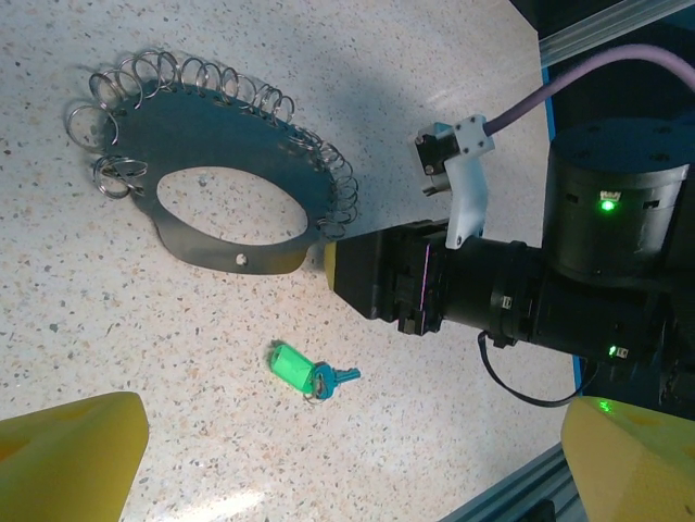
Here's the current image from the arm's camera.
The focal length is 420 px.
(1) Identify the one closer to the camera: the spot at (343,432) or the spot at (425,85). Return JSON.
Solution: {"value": "spot at (343,432)"}
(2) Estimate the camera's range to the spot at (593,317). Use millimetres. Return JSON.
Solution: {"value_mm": 209}
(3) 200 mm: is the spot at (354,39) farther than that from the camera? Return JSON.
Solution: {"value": true}
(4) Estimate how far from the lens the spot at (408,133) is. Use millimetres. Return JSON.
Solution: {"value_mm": 437}
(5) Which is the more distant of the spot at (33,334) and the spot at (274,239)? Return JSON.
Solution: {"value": "spot at (274,239)"}
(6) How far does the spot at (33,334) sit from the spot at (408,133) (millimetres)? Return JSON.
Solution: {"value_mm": 361}
